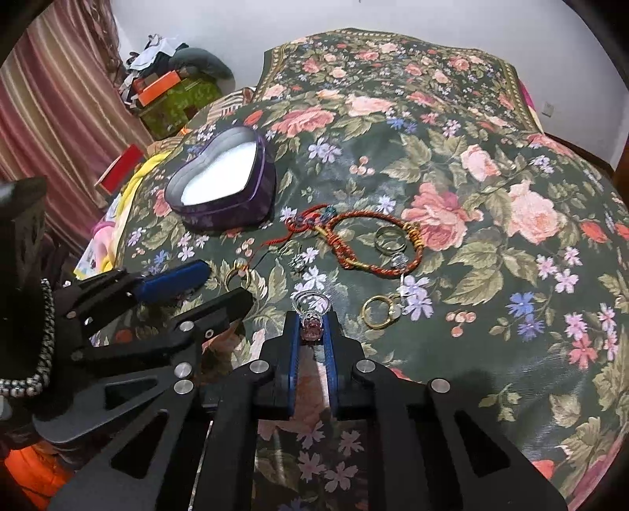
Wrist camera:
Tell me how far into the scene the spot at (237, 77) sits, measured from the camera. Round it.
The spot at (237, 77) sits about 130 cm away.
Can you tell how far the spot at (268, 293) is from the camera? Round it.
About 15 cm.
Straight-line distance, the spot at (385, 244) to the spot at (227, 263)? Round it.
That's roughly 11 cm.
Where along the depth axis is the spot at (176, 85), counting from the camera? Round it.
105 cm from the camera.
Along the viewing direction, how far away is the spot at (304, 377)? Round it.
Roughly 11 cm from the viewpoint.
